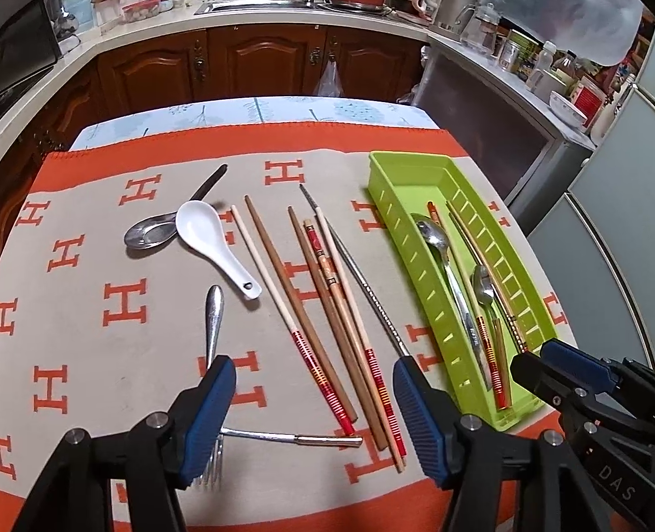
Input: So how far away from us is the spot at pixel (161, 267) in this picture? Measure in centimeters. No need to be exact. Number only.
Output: 25
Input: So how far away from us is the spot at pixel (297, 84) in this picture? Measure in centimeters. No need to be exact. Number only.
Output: 89
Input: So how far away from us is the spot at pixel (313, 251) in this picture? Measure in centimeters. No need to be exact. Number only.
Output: 28
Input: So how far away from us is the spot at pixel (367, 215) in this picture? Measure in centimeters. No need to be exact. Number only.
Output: 32
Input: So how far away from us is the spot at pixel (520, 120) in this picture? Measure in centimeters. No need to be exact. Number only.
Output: 59
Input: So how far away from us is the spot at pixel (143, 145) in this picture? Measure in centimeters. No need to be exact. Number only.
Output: 35
